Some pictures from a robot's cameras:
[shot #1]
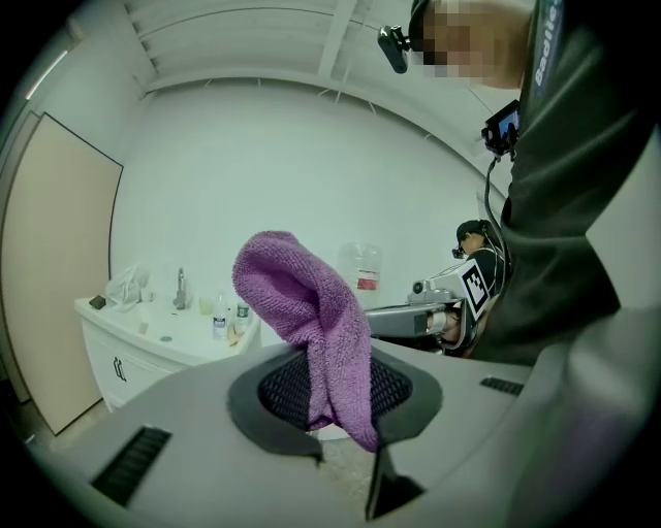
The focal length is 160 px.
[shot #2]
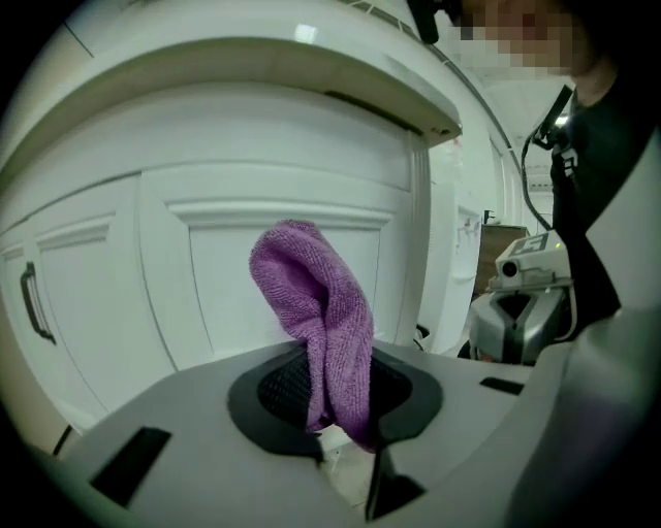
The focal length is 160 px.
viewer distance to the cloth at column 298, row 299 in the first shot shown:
8.7 cm
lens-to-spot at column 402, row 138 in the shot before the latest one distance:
123.1 cm
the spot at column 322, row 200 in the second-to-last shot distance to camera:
103.4 cm
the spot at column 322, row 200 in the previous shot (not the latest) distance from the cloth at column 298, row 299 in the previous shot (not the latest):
105.2 cm
